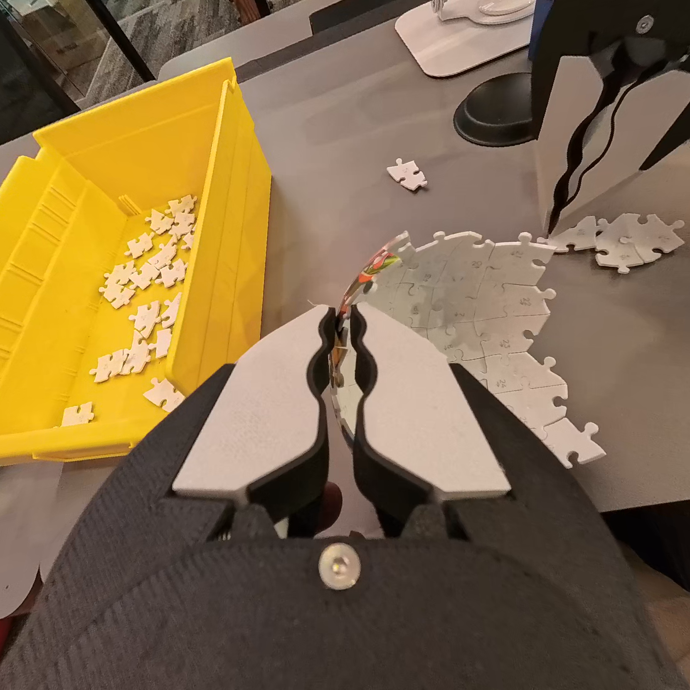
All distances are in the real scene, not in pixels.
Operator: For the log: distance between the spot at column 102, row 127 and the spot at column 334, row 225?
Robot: about 23.7 centimeters
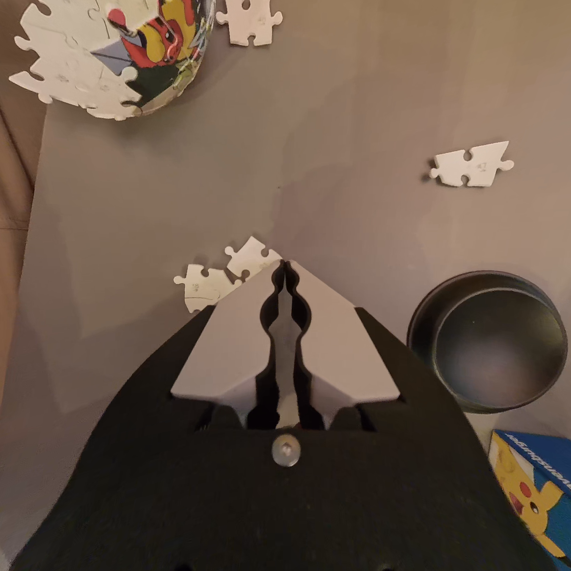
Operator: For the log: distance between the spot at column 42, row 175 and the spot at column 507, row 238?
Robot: about 31.0 centimeters
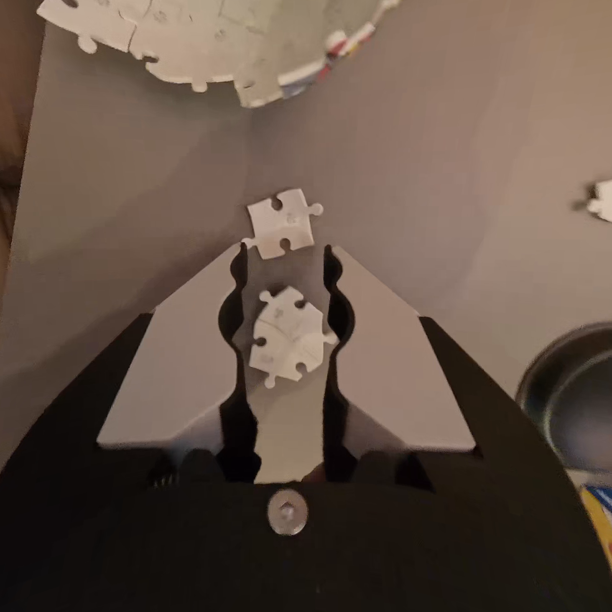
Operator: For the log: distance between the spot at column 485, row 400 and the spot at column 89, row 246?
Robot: about 16.9 centimeters
